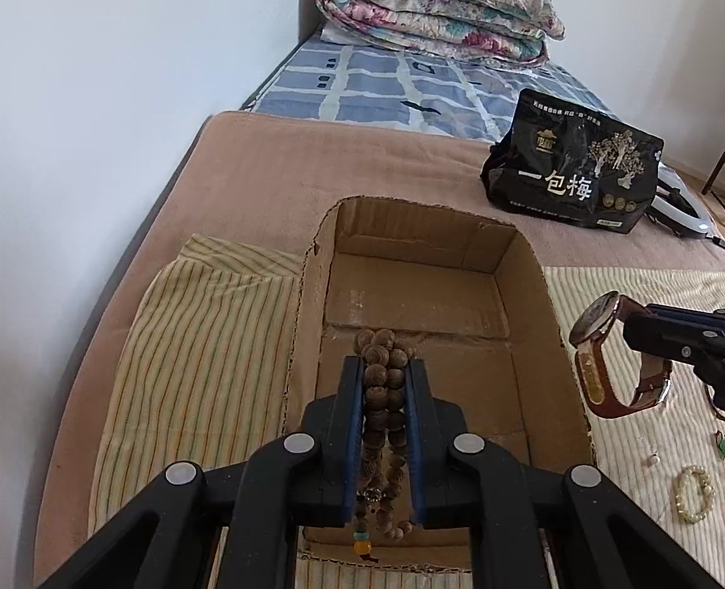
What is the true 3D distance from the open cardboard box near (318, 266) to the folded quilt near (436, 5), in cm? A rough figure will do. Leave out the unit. 99
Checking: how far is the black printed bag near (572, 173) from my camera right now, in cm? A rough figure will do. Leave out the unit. 40
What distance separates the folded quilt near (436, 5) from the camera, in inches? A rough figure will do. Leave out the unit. 33
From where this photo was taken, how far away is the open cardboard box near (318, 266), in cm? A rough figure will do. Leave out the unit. 28
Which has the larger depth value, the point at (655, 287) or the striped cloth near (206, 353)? point at (655, 287)
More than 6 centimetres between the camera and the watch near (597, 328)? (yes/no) yes
